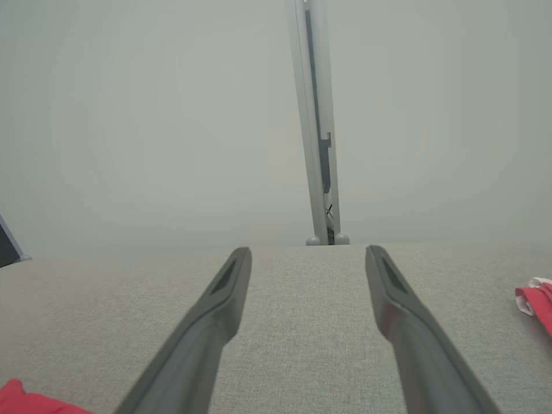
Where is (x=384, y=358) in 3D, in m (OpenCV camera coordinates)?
(0.091, 0.128, 0.223)

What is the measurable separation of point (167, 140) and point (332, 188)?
0.428 m

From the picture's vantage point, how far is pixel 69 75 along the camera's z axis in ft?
2.454

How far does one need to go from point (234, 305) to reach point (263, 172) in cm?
65.0

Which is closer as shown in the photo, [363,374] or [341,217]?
[363,374]

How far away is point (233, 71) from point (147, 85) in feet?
0.703

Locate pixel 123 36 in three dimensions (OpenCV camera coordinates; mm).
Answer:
(-338, -378, 686)

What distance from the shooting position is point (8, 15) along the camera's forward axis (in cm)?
72.8

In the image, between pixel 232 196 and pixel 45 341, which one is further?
pixel 232 196

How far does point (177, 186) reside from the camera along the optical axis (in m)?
0.788

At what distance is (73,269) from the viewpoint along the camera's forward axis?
1.679 ft

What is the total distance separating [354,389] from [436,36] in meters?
0.633

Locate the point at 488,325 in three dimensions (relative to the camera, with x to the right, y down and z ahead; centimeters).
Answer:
(19.8, 11.0, 23.7)

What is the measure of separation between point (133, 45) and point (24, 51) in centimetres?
30.1

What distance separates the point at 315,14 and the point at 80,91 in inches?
23.32

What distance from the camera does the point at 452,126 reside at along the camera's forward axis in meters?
0.585

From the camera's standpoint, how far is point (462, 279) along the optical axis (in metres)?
0.307

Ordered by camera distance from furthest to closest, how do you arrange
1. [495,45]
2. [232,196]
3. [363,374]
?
[232,196]
[495,45]
[363,374]

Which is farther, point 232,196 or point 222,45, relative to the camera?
point 232,196

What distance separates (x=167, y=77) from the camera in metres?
0.696

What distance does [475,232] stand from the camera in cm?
64.6

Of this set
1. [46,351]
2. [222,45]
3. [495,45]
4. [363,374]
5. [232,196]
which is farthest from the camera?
[232,196]

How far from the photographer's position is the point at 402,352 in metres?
0.068
